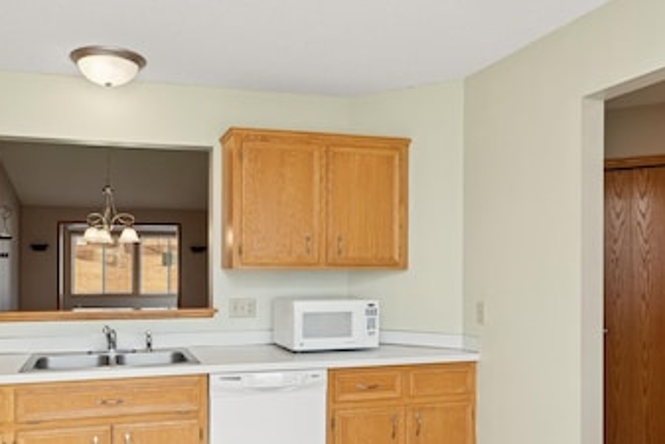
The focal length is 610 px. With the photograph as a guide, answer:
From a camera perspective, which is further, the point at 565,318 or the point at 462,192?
the point at 462,192

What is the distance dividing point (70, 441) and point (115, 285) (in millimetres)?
4175

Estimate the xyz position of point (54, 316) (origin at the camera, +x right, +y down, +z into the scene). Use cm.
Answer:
(-151, 51, 311)

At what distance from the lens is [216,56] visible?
3.02m

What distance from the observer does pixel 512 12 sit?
2.69 meters

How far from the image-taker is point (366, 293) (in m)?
3.75

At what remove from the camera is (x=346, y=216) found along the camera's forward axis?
11.4ft

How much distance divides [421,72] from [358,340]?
147 centimetres

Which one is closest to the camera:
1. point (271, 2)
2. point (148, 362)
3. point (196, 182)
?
point (271, 2)

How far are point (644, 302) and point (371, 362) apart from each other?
6.88ft

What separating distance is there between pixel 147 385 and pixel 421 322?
5.34ft

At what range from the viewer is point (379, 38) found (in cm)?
290

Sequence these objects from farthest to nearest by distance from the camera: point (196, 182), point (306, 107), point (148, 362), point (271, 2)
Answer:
point (196, 182) → point (306, 107) → point (148, 362) → point (271, 2)

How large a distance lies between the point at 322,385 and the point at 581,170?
1.50 meters

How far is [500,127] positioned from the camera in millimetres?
3266

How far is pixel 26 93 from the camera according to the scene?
316cm

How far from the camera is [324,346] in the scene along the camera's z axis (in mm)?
3195

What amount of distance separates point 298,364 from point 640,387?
8.06ft

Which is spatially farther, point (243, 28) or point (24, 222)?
point (24, 222)

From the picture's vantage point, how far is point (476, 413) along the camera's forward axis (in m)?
3.28

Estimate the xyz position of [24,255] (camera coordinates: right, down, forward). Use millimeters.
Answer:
(-3326, 359, 6223)

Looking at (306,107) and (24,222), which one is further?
(24,222)

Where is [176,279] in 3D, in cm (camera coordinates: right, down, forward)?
(-175, 64, 661)
